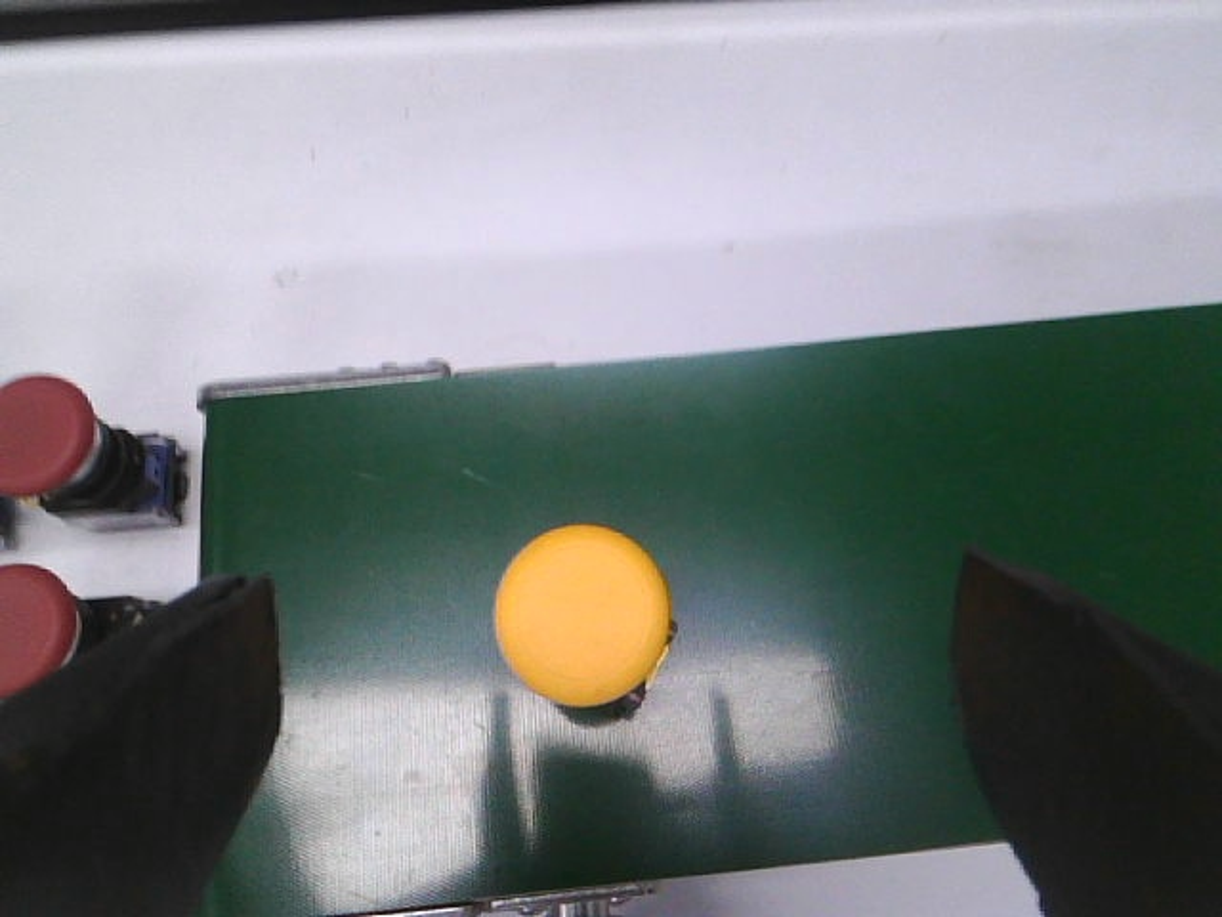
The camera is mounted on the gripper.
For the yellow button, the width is 3.7 centimeters.
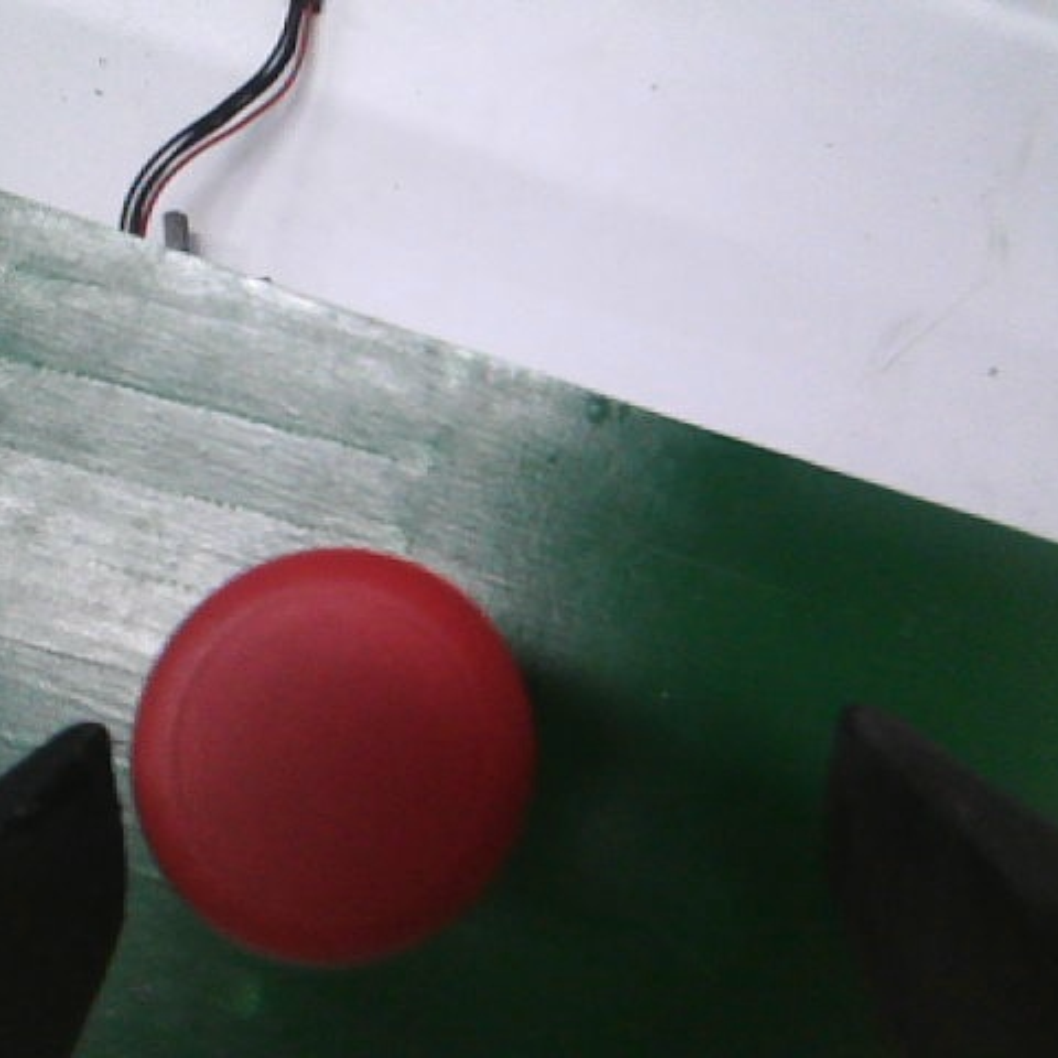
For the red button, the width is 4.1 centimeters.
